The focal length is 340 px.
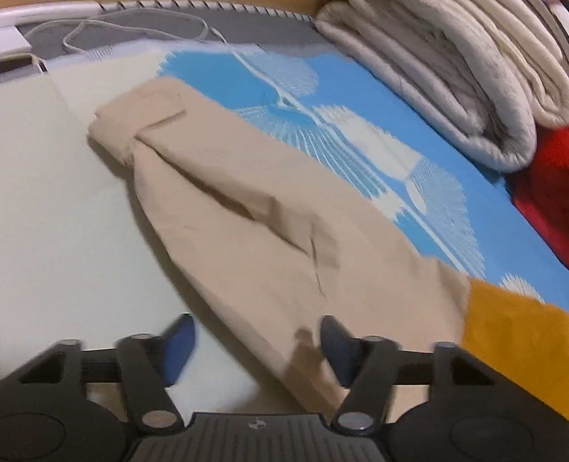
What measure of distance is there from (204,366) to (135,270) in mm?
64

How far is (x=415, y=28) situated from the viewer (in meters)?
0.569

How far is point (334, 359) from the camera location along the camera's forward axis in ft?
0.380

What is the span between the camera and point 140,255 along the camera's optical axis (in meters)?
0.176

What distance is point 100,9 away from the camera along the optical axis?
1.098ft

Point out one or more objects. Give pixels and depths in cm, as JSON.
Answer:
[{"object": "pale mattress cover", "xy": [23, 234], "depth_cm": 14.6}]

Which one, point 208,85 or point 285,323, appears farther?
point 208,85

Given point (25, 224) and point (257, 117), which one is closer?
point (25, 224)

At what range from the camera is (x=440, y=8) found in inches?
19.71

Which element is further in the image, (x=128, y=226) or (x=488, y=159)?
(x=488, y=159)

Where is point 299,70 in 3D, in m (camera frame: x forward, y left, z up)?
(0.453, -0.024, 0.238)

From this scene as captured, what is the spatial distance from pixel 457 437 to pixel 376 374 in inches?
1.25

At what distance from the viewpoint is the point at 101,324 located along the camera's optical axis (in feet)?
0.471

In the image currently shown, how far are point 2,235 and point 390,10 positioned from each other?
764mm

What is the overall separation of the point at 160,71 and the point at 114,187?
167mm

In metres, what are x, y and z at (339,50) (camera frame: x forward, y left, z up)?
(0.653, -0.127, 0.397)

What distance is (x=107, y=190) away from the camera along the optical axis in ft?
0.622

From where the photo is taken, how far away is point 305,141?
324 millimetres
